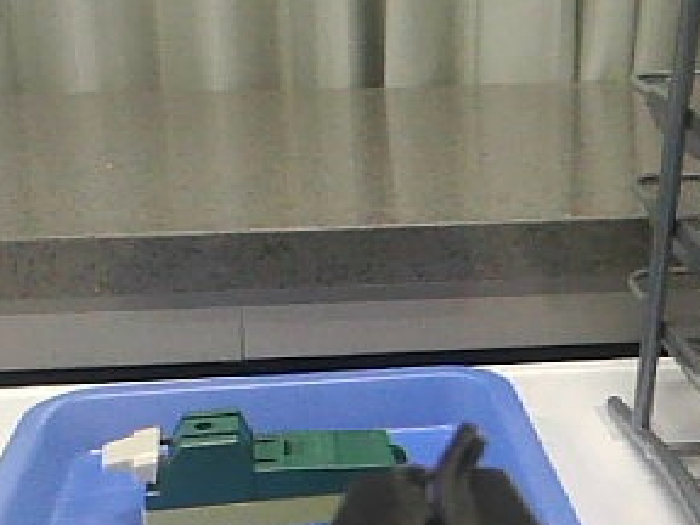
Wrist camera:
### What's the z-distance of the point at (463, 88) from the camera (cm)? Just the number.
119.0

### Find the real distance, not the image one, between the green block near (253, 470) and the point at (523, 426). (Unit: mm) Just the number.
142

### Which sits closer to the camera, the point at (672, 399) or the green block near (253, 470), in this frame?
green block near (253, 470)

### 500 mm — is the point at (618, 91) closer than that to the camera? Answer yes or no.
no

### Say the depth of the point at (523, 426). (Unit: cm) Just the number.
60.3

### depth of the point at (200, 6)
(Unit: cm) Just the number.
118.3

